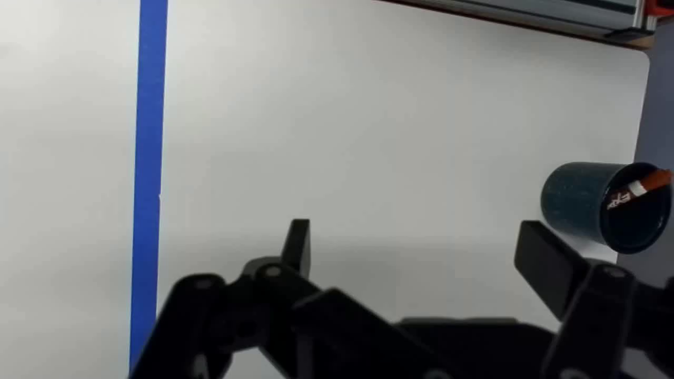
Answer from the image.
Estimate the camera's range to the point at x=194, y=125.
385 mm
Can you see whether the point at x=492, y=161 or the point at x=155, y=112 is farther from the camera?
The point at x=492, y=161
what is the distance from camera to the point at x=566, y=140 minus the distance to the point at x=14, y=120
155 mm
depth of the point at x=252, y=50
389 mm
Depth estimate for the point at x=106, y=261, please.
383 mm
